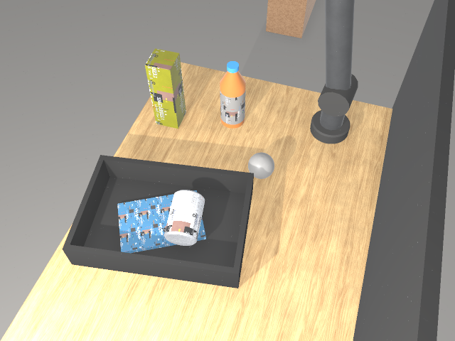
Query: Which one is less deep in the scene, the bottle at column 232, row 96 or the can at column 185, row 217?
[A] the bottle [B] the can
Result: [B] the can
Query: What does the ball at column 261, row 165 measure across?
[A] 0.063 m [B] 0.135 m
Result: [A] 0.063 m
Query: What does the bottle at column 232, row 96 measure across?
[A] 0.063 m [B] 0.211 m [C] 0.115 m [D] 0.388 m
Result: [A] 0.063 m
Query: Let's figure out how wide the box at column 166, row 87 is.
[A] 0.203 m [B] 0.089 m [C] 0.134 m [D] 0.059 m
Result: [B] 0.089 m
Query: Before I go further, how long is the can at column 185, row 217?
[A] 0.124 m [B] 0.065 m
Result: [A] 0.124 m
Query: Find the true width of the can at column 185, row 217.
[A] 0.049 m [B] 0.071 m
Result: [B] 0.071 m
